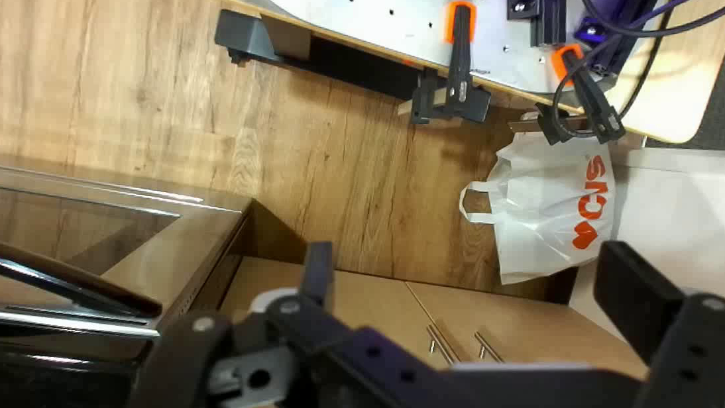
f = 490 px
The surface at 240,71 sits 123 centimetres from the camera.
For the surface at 346,25 versus the surface at 671,342, closer to the camera is the surface at 671,342.
Going straight from the surface at 404,286 to the surface at 250,395 covers 116 centimetres.
